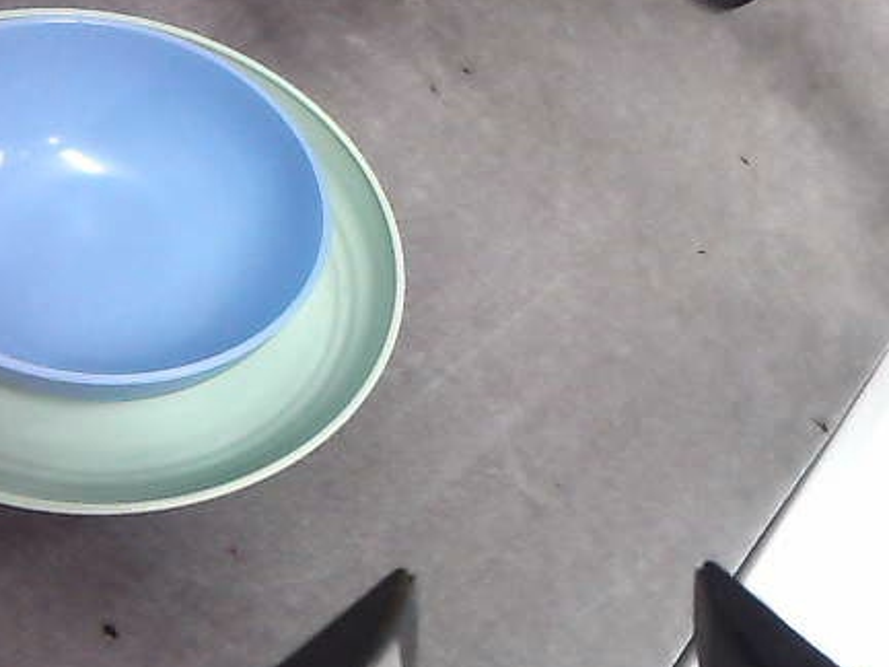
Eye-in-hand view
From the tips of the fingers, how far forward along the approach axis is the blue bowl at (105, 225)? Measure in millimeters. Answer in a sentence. Along the gripper's pointing direction, the blue bowl at (105, 225) lies ahead of the fingertips by 234 mm.
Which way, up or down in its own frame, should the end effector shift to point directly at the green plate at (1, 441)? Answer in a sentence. In the gripper frame, the vertical direction toward the green plate at (1, 441) is down.
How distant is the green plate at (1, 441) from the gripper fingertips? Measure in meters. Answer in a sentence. Distance from the claw tips to the green plate at (1, 441) is estimated at 0.227 m.
